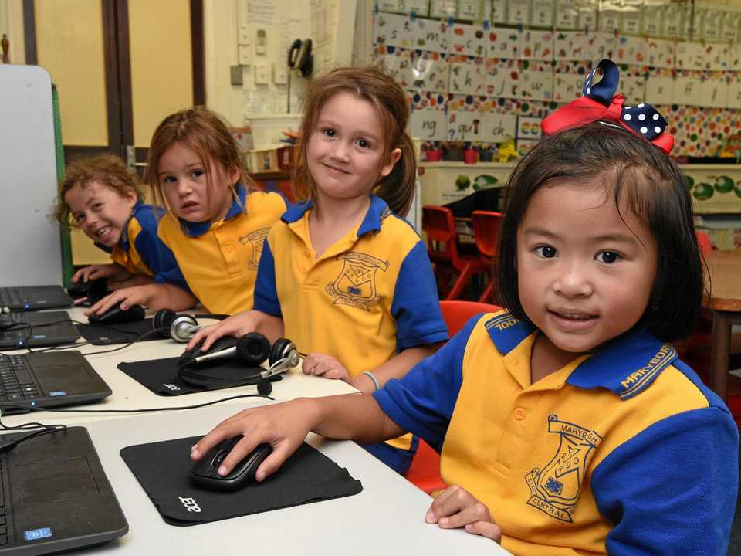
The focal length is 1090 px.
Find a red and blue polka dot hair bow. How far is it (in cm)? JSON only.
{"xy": [609, 110], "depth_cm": 119.1}
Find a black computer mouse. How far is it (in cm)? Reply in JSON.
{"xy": [235, 475], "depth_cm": 103.3}
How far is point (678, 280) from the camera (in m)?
1.077
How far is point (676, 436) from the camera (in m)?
1.033
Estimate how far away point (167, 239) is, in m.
2.206
